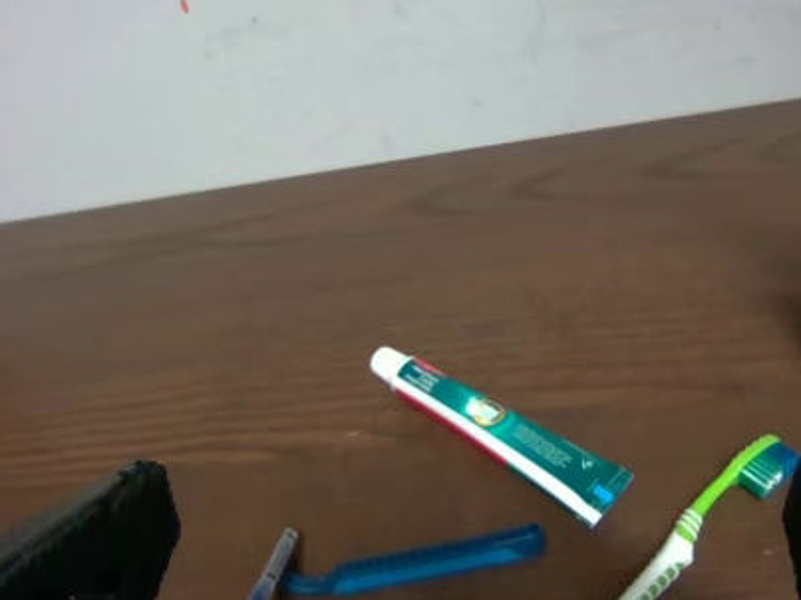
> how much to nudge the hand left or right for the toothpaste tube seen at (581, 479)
right: 5.1 centimetres
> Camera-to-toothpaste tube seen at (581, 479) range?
27.5 centimetres
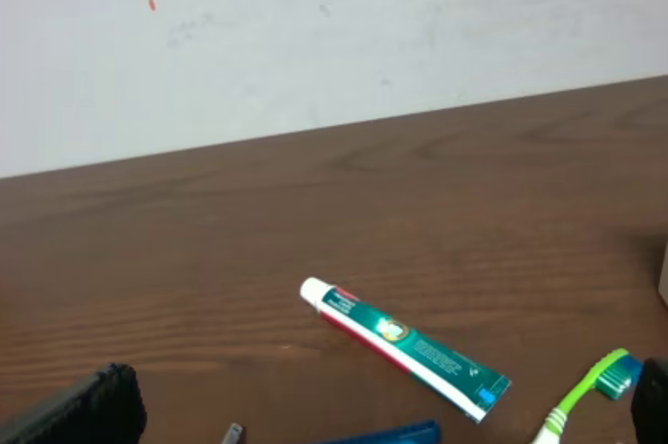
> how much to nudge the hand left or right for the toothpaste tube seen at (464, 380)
right: 4.8 centimetres
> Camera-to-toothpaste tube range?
27.7 centimetres
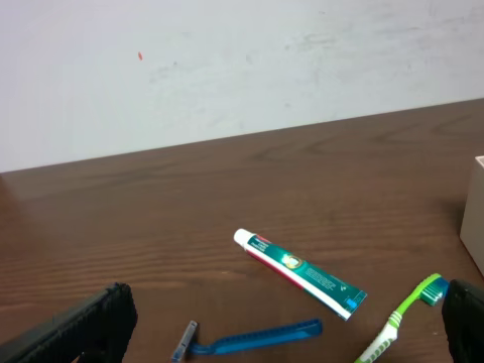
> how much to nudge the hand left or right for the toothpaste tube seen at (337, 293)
right: 4.8 centimetres
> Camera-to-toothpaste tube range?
27.7 centimetres
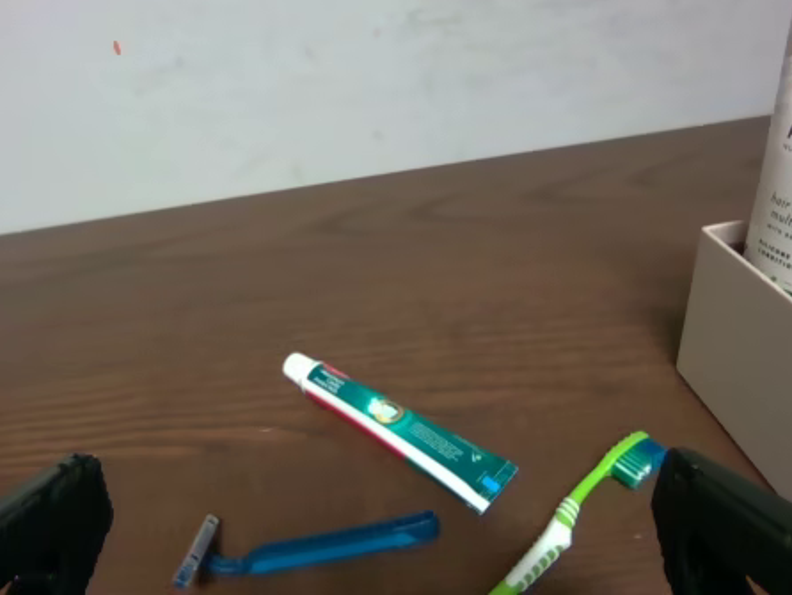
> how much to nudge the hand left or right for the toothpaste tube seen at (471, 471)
right: 5.1 centimetres
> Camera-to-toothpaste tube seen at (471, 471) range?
27.5 centimetres
